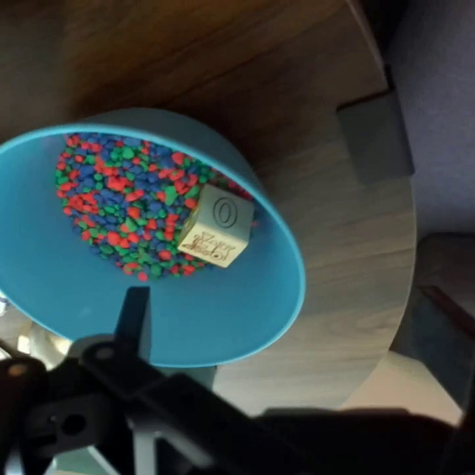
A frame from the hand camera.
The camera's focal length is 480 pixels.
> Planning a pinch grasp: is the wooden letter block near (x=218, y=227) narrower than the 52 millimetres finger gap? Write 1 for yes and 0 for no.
1
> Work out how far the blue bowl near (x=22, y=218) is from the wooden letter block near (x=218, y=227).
Somewhere around 113 millimetres.
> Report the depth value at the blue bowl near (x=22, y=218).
Estimated at 274 millimetres.
